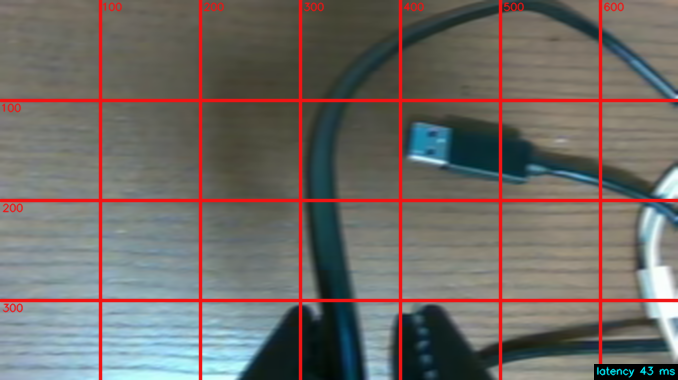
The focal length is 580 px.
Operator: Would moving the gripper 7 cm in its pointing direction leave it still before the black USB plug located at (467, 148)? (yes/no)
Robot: yes
